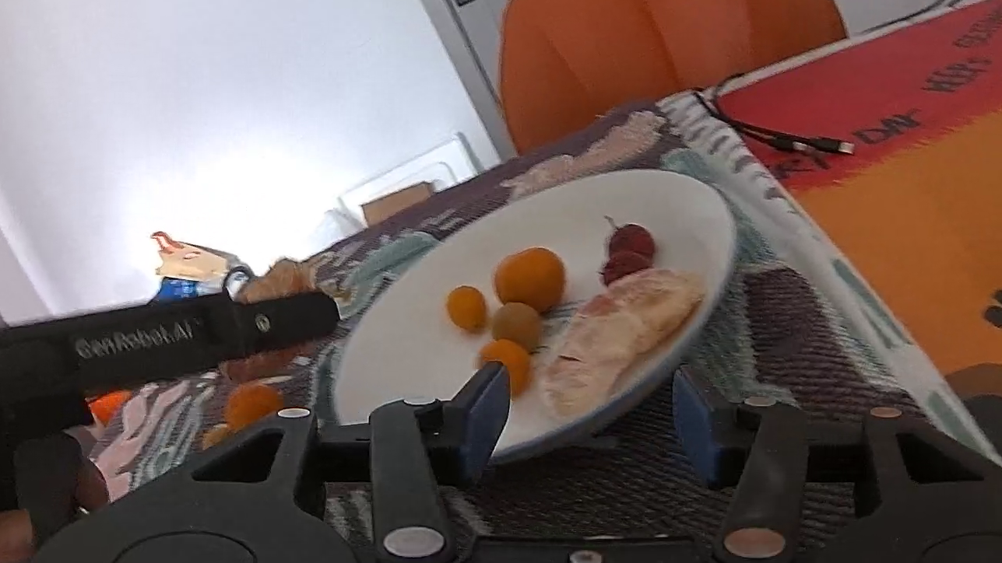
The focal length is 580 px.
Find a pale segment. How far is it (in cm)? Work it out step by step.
Location: (621, 336)
Edges: (544, 401), (684, 270)
Size in the image = √((684 - 544)² + (401 - 270)²) = 192 px
Real size ≈ 8.2 cm
Depth = focal length · real size / size in the image = 580 · 8.2 / 192 = 24.8 cm
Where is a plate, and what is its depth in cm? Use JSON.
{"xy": [413, 367], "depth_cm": 28.8}
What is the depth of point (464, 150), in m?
1.75
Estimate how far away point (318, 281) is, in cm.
51.3
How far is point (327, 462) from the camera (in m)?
0.08
